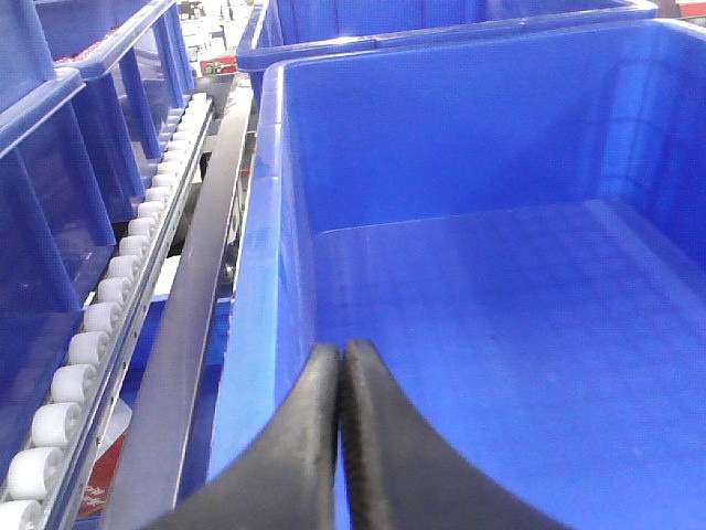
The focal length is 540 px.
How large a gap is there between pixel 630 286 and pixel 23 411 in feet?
1.436

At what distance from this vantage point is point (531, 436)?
0.312 meters

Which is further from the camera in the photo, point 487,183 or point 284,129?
point 487,183

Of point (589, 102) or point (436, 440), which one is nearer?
point (436, 440)

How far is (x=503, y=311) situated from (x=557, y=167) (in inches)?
6.41

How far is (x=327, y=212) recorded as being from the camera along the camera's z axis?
1.616ft

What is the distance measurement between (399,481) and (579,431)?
28.8cm

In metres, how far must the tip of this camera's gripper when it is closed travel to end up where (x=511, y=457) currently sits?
0.222

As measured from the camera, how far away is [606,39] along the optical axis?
0.429 metres

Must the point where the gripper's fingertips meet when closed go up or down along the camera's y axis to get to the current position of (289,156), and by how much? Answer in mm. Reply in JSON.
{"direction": "up", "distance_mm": 86}

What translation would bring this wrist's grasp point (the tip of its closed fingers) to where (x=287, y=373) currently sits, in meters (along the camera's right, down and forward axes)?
(-0.019, 0.015, 0.065)

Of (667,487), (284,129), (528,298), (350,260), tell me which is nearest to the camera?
(667,487)

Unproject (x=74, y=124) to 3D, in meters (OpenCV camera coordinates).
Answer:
(-0.238, -0.103, 0.486)

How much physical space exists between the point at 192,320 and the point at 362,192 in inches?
7.41

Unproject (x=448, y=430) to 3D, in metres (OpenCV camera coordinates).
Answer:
(0.062, 0.110, 0.318)

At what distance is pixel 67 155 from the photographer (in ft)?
1.580

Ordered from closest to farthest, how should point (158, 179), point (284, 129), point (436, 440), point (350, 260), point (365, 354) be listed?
point (436, 440) < point (365, 354) < point (284, 129) < point (350, 260) < point (158, 179)

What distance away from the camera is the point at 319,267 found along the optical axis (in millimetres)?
459

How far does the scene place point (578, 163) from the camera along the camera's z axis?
48.8 cm

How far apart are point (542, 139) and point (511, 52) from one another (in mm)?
84

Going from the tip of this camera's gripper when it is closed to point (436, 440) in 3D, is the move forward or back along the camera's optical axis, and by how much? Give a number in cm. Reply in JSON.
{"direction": "back", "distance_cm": 4.0}

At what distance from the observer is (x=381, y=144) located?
1.517ft

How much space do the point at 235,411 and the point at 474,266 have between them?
13.04 inches

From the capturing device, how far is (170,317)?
412 millimetres

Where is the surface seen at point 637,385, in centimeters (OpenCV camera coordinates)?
(18.2, 9.0, 33.9)

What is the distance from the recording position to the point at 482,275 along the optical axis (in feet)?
1.449

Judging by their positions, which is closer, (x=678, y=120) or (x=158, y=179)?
(x=678, y=120)
